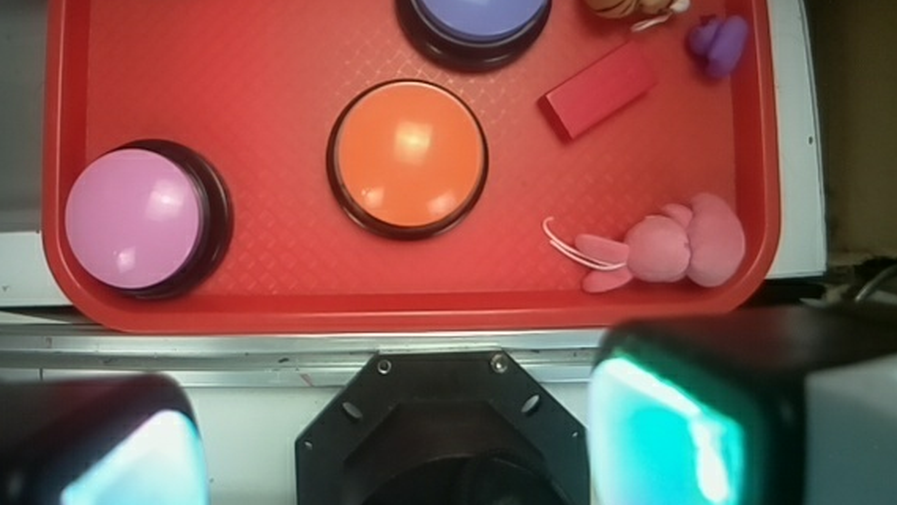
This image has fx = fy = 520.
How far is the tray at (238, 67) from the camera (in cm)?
28.7
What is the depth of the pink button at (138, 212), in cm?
25.8
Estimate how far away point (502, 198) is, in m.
0.29
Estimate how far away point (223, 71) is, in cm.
28.8
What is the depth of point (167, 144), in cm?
27.2
